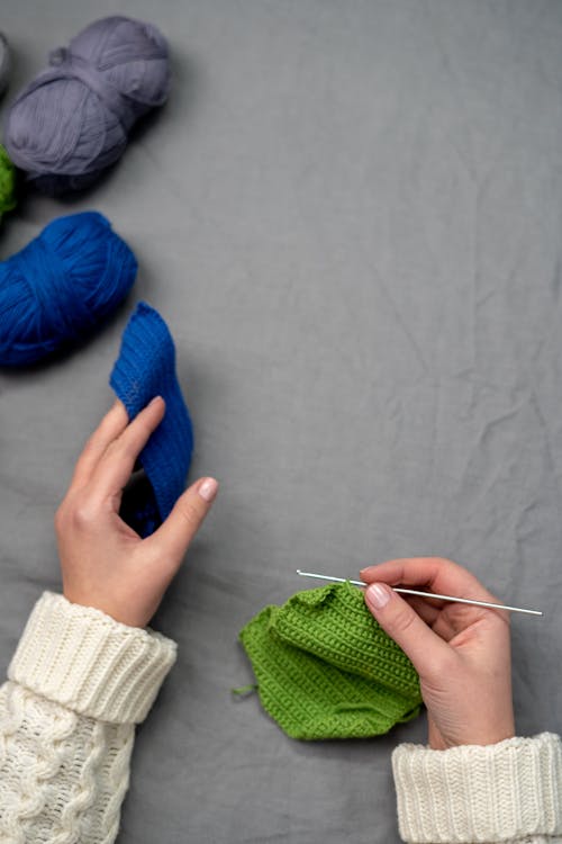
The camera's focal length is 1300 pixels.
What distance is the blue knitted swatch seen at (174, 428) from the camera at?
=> 32.7 inches
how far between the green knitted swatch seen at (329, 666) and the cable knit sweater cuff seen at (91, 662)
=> 6.0 inches
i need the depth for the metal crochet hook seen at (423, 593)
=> 30.2 inches
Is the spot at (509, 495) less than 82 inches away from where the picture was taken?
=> yes
